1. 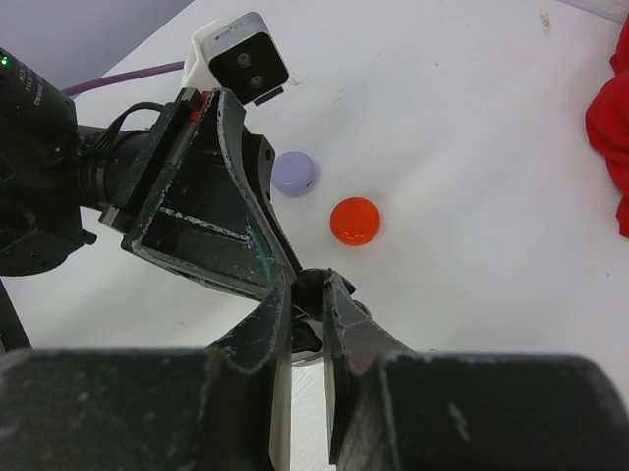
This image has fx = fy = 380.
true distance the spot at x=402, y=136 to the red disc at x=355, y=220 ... 11.6 cm
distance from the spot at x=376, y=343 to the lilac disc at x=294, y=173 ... 34.0 cm
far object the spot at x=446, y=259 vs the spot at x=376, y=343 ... The spot at x=446, y=259
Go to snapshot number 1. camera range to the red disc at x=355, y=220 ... 36.9 cm
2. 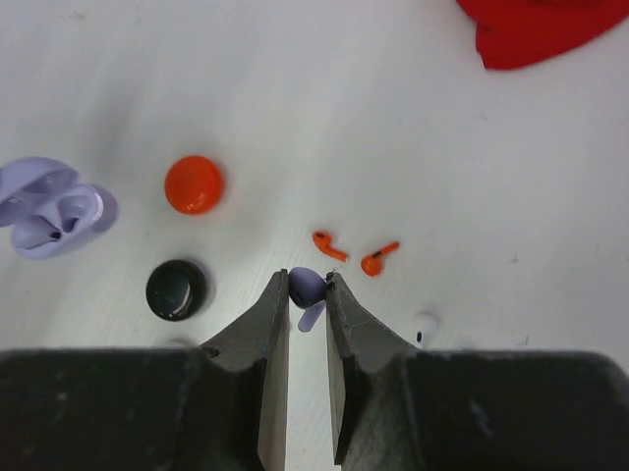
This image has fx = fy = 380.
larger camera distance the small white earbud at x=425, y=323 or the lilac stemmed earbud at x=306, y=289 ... The small white earbud
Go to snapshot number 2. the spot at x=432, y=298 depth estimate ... 27.7 cm
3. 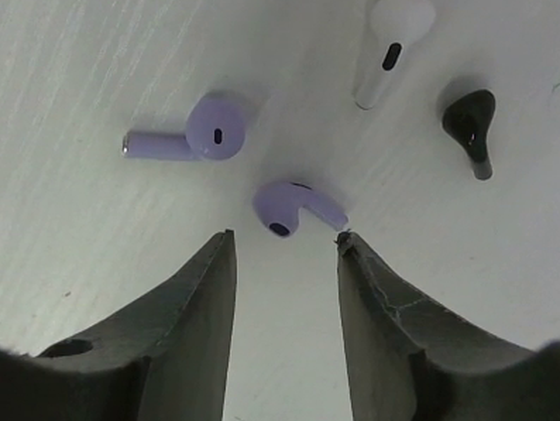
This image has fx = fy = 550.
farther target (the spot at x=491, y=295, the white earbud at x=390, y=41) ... The spot at x=491, y=295
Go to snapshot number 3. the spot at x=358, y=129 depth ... 16.1 cm
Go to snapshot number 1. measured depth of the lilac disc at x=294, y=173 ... 40.8 cm
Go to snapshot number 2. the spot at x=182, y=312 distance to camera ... 29.2 cm
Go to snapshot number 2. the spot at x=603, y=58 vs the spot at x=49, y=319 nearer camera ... The spot at x=603, y=58
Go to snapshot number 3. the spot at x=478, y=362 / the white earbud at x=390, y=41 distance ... 9.8 cm
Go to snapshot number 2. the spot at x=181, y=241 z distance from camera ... 31.9 cm
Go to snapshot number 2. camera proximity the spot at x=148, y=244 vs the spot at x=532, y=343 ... The spot at x=532, y=343
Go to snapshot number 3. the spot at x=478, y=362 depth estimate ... 6.7 cm
